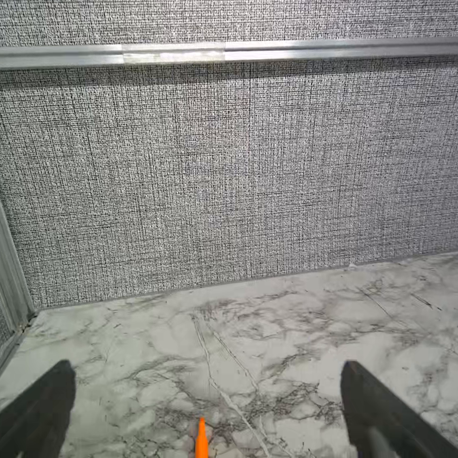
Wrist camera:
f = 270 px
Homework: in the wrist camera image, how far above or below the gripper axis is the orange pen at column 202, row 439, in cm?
Down by 29.7 centimetres.
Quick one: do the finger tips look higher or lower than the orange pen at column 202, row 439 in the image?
Higher.
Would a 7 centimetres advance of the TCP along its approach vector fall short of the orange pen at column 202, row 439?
Yes.
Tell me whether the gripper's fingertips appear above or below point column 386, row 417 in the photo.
Above.
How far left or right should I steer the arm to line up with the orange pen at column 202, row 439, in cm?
Left by 0.3 centimetres.
